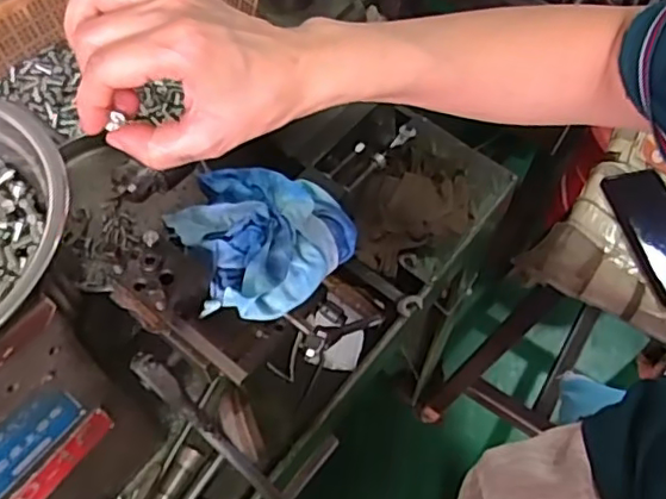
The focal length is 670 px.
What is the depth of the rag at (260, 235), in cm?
45.3
